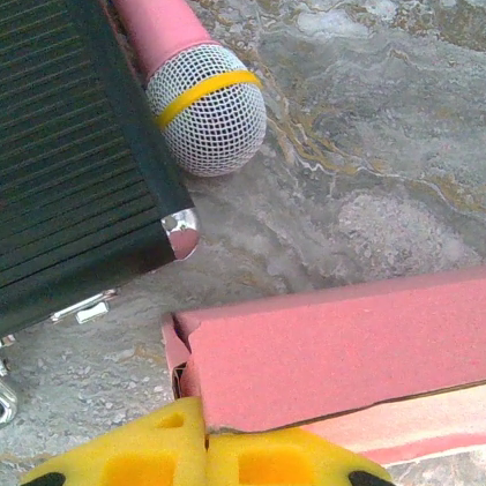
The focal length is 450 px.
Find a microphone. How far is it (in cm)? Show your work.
Position in the image: (206, 99)
Endpoints: (147, 82), (230, 51)
Apparent span = √((230 - 147)² + (82 - 51)²) = 89 px
True span ≈ 3.7 cm
Depth = focal length · true span / apparent span = 450 · 3.7 / 89 = 18.7 cm
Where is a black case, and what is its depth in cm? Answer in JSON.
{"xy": [2, 182], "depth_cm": 15.4}
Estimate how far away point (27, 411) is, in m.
0.21
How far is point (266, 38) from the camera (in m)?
0.24
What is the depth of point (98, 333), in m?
0.22
